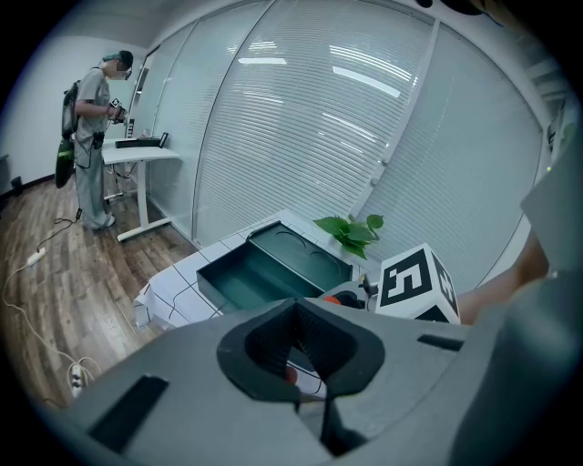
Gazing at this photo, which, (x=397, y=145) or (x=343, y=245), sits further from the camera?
(x=397, y=145)

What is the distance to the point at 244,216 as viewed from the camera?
0.887 metres

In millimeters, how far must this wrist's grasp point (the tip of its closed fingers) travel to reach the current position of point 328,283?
188

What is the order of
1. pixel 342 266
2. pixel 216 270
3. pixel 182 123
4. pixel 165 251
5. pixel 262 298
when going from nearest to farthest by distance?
pixel 216 270 < pixel 262 298 < pixel 342 266 < pixel 182 123 < pixel 165 251

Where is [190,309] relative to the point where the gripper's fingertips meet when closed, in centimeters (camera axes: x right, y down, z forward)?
(-17.6, 7.5, 6.8)

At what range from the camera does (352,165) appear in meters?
0.574

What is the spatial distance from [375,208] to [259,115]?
2.632ft

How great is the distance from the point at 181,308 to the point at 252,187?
738mm

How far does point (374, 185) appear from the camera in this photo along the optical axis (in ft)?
1.814

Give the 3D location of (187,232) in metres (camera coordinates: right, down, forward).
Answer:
(-1.081, 0.002, 1.209)

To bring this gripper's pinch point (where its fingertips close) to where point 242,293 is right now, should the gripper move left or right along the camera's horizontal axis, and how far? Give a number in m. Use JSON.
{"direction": "left", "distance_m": 0.106}

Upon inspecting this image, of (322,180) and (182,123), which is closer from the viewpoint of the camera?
(322,180)

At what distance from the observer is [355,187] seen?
0.602m

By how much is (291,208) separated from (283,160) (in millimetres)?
264

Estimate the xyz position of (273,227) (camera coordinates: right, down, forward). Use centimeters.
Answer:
(-5.2, -1.4, 37.0)

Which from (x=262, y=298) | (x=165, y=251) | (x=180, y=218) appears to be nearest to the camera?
(x=262, y=298)

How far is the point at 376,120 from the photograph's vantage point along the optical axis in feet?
1.512

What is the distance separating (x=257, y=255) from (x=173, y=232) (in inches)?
61.18

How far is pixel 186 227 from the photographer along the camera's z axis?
3.877ft

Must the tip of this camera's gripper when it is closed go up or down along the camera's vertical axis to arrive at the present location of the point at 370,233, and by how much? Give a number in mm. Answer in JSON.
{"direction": "up", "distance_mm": 50}

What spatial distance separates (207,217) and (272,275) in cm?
101.1

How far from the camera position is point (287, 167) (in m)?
0.682

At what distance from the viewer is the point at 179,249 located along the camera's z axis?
1.134m

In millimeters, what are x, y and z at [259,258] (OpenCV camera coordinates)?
(-74, 59, 297)

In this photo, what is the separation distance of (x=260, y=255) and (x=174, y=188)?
1421 mm

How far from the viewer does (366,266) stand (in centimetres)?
56.1

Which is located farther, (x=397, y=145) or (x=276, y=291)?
(x=397, y=145)
